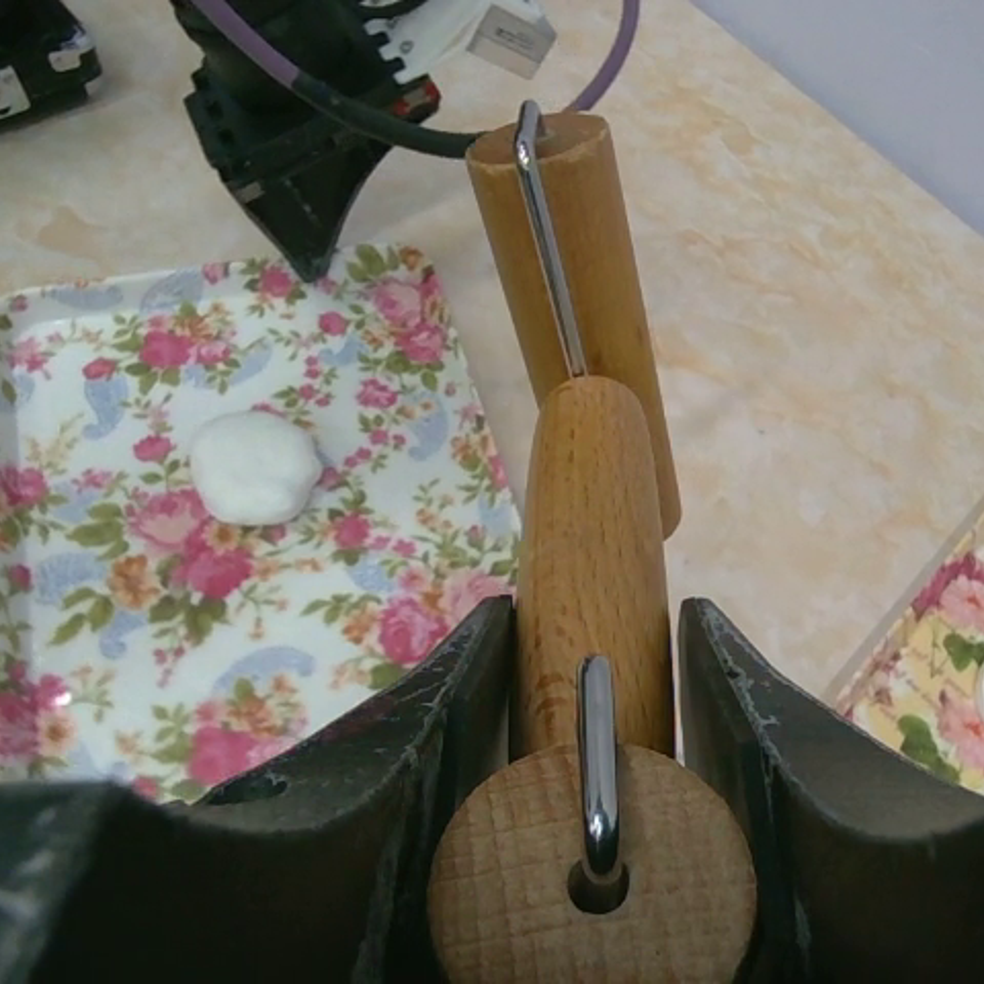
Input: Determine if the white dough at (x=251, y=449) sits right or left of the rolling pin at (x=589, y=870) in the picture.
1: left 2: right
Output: 1: left
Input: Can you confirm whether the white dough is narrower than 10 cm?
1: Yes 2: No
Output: 1: Yes
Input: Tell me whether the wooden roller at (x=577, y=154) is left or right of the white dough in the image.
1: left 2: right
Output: 2: right
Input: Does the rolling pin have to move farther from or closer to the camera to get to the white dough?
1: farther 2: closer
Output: 1: farther
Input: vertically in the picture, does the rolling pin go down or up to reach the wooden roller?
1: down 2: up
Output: 2: up
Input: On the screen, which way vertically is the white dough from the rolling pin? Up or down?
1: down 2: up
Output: 2: up
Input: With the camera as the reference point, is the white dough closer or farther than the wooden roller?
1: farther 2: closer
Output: 1: farther
